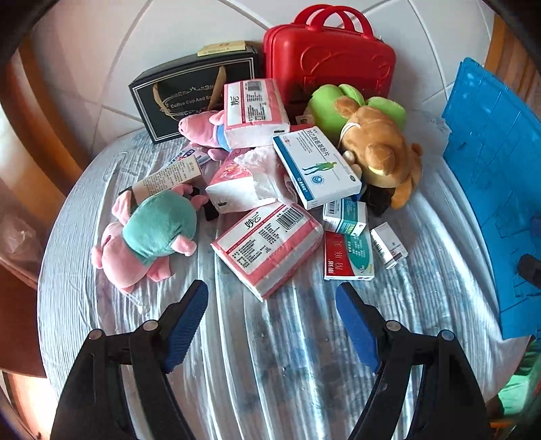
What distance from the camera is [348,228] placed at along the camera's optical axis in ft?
0.858

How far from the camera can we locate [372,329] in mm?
71

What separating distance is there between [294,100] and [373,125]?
16.6 centimetres

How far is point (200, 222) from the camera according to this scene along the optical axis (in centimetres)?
31.4

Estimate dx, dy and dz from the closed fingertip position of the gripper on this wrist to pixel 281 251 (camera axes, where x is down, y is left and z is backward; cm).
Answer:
(-0.9, -1.3, -10.6)

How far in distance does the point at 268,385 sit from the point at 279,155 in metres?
0.290

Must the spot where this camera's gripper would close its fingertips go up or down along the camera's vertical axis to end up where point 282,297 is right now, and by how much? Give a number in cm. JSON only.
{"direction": "down", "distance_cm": 5.2}

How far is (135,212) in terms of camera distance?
0.232 metres

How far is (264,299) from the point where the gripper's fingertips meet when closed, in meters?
0.118

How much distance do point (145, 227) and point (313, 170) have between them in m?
0.213

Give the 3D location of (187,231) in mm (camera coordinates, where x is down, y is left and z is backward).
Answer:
(3, 101, -240)

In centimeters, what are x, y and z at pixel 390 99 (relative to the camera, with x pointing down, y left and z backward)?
(-44.0, -40.7, -51.4)

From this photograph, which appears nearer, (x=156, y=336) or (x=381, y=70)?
(x=156, y=336)

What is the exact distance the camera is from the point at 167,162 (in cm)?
35.5

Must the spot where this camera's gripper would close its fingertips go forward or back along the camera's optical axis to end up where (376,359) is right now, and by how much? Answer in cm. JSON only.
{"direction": "back", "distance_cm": 7.0}

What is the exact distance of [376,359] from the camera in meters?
0.060

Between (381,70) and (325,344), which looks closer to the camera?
(325,344)

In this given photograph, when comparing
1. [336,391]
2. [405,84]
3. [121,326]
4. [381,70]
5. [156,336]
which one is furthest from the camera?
[405,84]

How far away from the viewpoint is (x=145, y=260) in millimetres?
239

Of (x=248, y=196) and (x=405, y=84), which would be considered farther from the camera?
(x=405, y=84)

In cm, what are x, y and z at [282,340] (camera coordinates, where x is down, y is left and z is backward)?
(13.7, -1.5, -23.1)

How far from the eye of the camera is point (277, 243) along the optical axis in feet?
0.788

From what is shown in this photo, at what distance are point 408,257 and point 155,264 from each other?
389 mm

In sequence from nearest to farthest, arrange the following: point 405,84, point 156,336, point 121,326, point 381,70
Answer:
point 156,336 → point 121,326 → point 381,70 → point 405,84

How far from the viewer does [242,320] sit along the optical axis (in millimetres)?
244

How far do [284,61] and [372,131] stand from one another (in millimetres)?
215

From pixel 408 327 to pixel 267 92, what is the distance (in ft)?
1.312
